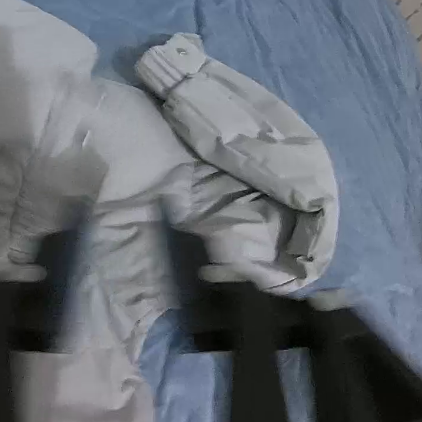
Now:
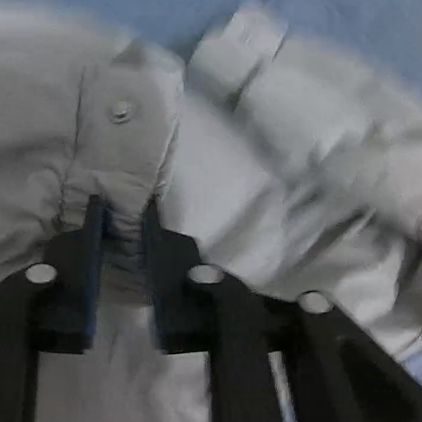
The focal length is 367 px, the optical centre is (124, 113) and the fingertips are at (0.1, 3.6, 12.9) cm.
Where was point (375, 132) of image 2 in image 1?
[267, 131]
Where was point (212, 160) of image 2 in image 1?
[141, 136]
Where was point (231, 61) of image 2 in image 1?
[166, 68]
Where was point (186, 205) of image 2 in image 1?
[116, 168]
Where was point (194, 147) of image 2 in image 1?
[128, 125]
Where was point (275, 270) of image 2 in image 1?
[183, 220]
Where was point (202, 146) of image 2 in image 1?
[135, 125]
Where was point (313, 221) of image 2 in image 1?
[216, 189]
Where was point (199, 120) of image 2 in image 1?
[135, 106]
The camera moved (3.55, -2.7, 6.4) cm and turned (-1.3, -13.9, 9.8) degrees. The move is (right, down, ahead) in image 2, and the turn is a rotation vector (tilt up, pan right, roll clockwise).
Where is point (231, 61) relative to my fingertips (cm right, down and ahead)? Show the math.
Same point in image 1: (166, 68)
Lens distortion: too large to triangulate
Estimated depth ~ 21.8 cm
Right of the camera ~ 6.6 cm
Down from the camera ~ -3.2 cm
From the fingertips = (right, down, depth) - fingertips = (6.6, -3.2, 21.8) - (0.1, 3.6, 12.9) = (6.5, -6.8, 8.9) cm
Between the fingers? no
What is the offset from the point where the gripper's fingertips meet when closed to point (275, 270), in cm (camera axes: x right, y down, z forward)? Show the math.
Same point in image 1: (183, 220)
Lens distortion: too large to triangulate
Estimated depth ~ 16.6 cm
Right of the camera ~ 7.9 cm
Down from the camera ~ 8.2 cm
From the fingertips = (right, down, depth) - fingertips = (7.9, 8.2, 16.6) - (0.1, 3.6, 12.9) = (7.8, 4.6, 3.7) cm
Between the fingers? no
